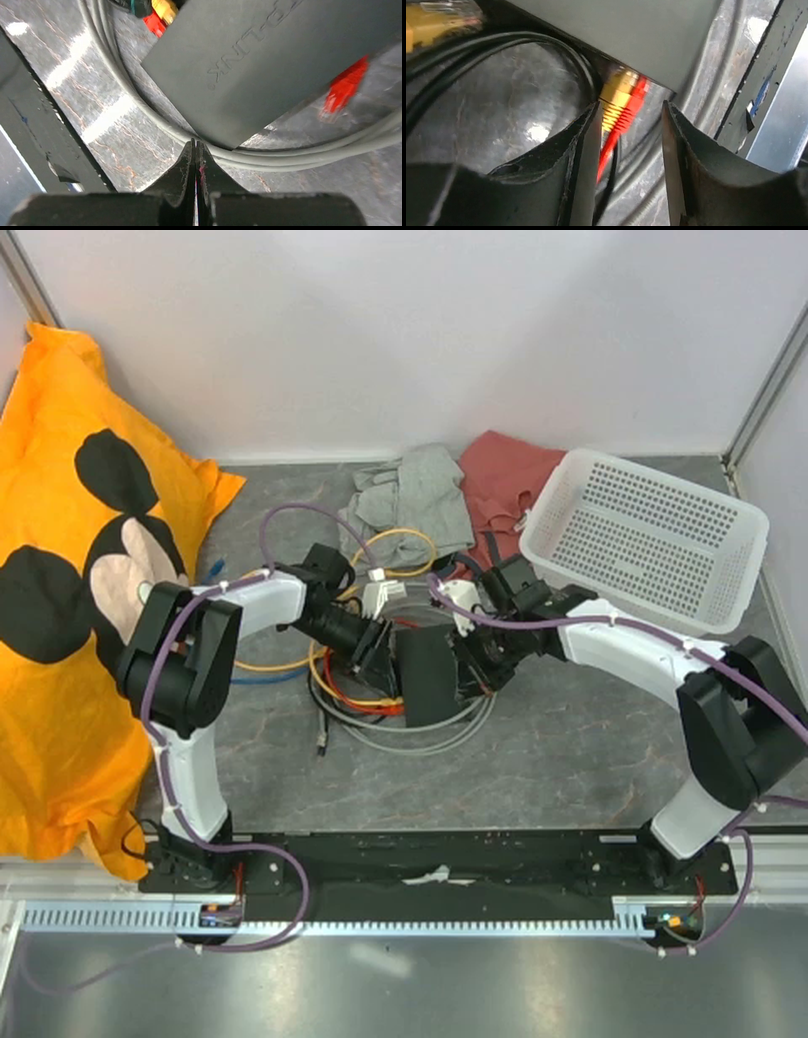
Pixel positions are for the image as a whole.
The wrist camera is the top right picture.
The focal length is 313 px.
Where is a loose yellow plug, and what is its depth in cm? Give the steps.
Position in the image: (422, 21)
Edge pixels: (428, 1), (429, 45)
Apparent size = sqrt((429 - 428)^2 + (45 - 1)^2) = 44 px
Physical size ≈ 1.4 cm
Depth = focal length * physical size / apparent size = 313 * 1.4 / 44 = 10.0 cm
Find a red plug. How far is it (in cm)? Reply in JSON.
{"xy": [634, 95], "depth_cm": 16.7}
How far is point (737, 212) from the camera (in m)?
0.049
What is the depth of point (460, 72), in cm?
11.0
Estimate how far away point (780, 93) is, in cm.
44.5
